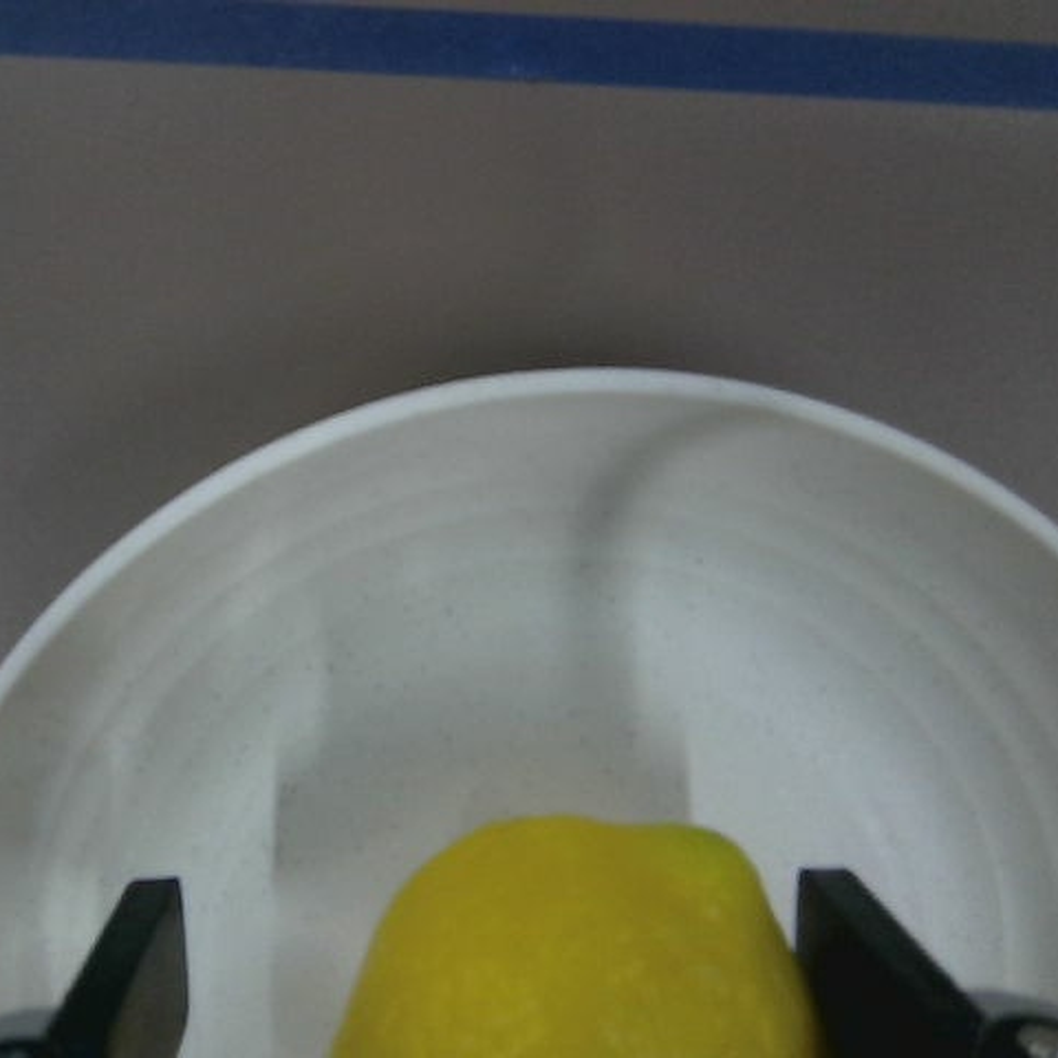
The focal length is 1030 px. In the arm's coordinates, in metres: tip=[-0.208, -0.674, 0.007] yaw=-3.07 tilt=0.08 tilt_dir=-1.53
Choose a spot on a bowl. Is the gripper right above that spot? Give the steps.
Bowl: at (635, 596)
Spot straight below the gripper: (483, 898)
Offset right in the image ≈ 0.025 m
Offset up in the image ≈ 0.046 m
Image right, in the arm's axes = (cos(yaw), sin(yaw)) = (cos(-3.07), sin(-3.07)) = (-0.997, -0.072)
Image up, in the arm's axes = (-sin(yaw), cos(yaw)) = (0.072, -0.997)
Move = offset right · image right + offset up · image up = 0.025 · (-0.997, -0.072) + 0.046 · (0.072, -0.997) = (-0.022, -0.048) m
Target = tip + move = (-0.208, -0.674) + (-0.022, -0.048) = (-0.230, -0.722) m
Length of the move = √((-0.022)² + (-0.048)²) = 0.053 m
Lined up (within 0.02 m)? 0.053 ≥ 0.02, so no
